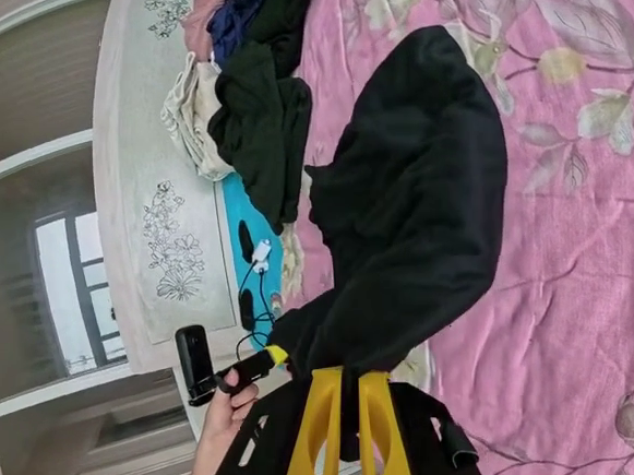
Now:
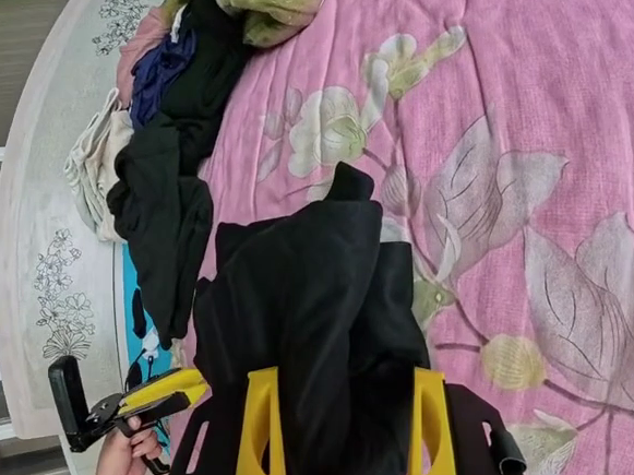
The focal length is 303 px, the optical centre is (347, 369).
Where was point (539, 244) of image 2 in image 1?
[545, 2]
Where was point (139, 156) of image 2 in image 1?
[238, 73]
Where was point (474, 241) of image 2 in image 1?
[507, 14]
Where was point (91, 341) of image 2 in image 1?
[202, 276]
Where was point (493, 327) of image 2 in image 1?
[539, 51]
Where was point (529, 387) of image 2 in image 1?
[580, 76]
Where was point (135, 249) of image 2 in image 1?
[242, 161]
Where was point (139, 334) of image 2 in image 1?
[247, 257]
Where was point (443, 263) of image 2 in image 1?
[493, 32]
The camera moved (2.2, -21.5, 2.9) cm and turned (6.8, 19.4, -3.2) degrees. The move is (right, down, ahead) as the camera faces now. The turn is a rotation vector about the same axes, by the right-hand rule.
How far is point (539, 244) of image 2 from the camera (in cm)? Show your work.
Match in image 1: (545, 2)
Lens distortion: too large to triangulate
Depth: about 15.7 cm
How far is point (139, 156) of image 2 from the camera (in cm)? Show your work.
Match in image 1: (238, 73)
Lens distortion: too large to triangulate
Depth: about 37.5 cm
